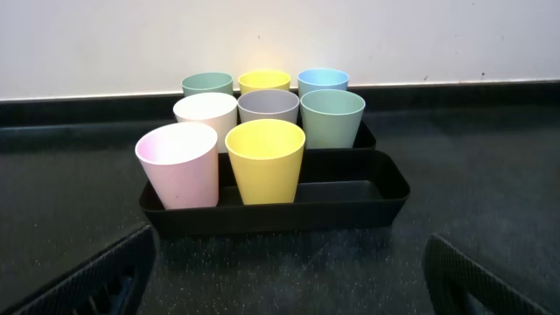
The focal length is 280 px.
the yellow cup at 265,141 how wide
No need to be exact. about 6 cm
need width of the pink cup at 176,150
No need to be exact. about 7 cm
